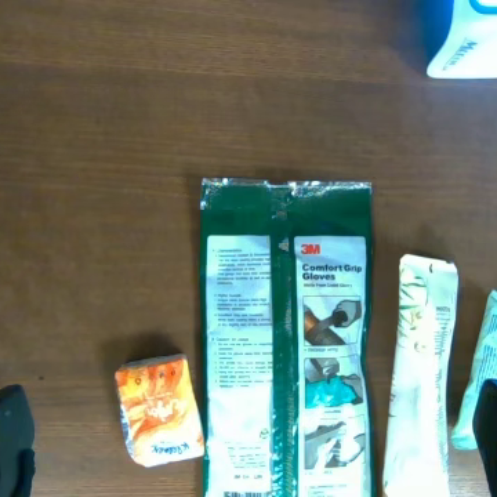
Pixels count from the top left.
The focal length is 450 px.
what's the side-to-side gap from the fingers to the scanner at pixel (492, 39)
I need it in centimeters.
Right 18.1 cm.
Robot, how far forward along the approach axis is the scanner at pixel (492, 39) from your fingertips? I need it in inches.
12.1 in.
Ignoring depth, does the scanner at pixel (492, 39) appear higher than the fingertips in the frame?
Yes.
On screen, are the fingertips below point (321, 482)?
No.
